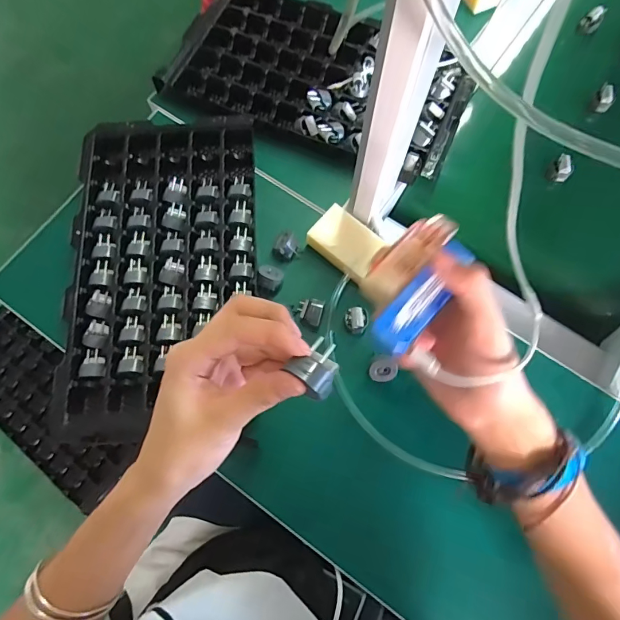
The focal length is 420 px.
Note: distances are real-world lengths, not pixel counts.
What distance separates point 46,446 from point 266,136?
1.970 ft

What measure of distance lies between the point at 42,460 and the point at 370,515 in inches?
21.57

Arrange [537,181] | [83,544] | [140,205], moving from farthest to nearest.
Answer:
[537,181] → [140,205] → [83,544]

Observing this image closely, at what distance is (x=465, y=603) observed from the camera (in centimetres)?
39.4

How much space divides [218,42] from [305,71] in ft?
0.44

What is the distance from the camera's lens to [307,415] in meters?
0.43

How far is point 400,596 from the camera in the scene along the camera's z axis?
0.41 m

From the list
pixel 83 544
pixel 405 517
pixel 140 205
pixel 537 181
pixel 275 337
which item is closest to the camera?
pixel 275 337

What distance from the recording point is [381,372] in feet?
1.42

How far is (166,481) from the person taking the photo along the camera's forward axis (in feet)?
0.76

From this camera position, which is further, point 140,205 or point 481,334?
point 140,205

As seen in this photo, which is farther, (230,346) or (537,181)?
(537,181)

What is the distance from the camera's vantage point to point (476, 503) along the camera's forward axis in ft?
1.32

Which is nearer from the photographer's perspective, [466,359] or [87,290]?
[466,359]

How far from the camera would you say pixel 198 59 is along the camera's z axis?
546mm

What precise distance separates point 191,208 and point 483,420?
368 millimetres

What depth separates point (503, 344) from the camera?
245 millimetres

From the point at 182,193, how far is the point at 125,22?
1.75 meters

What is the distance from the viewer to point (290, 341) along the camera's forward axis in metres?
0.23

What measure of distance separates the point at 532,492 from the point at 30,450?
72.8 cm

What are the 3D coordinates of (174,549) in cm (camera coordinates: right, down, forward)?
(-15.8, 28.0, 49.5)

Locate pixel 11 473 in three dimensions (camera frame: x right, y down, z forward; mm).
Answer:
(-834, 457, 1184)

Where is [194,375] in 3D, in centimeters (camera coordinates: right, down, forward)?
(-6.4, 3.6, 23.5)
